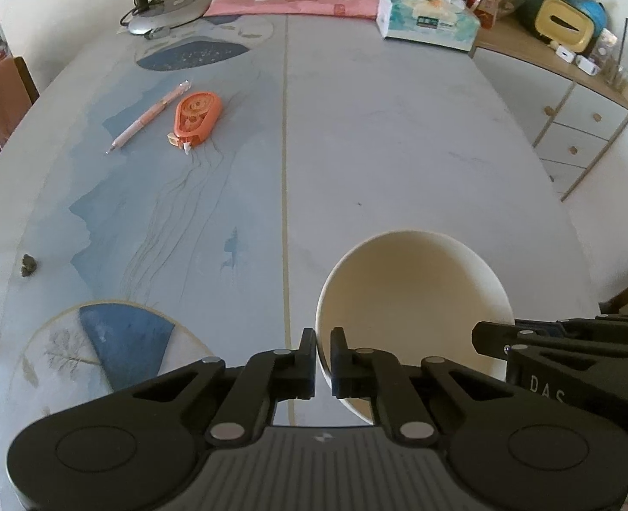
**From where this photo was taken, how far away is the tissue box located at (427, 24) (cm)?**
~39.7 cm.

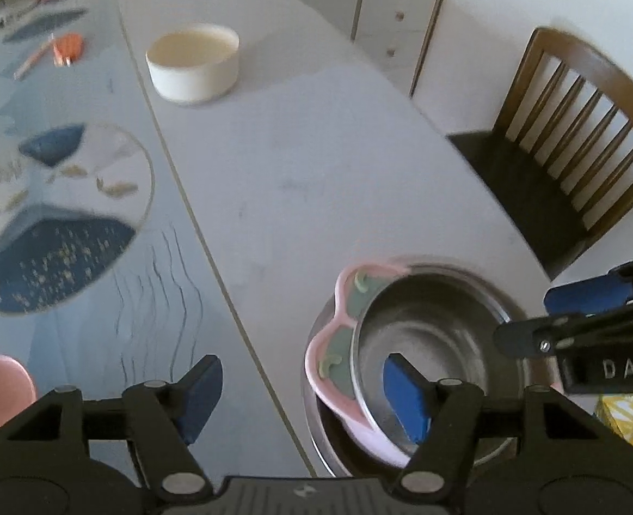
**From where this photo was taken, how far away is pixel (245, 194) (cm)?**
~37.2 cm.

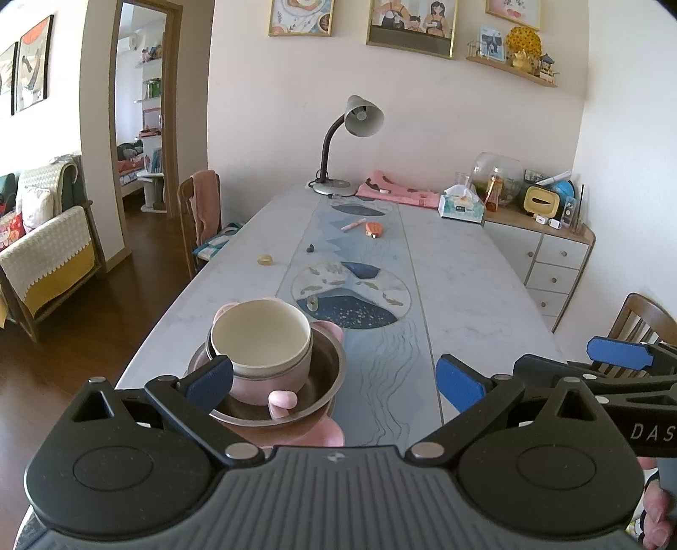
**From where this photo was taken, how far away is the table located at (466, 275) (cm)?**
~74.3 cm.

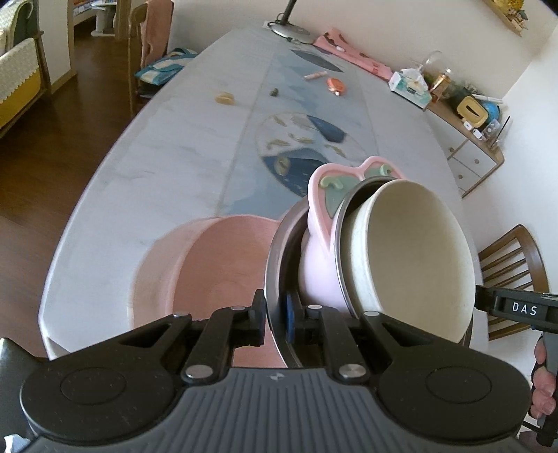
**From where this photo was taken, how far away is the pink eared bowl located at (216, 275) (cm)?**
~26.8 cm.

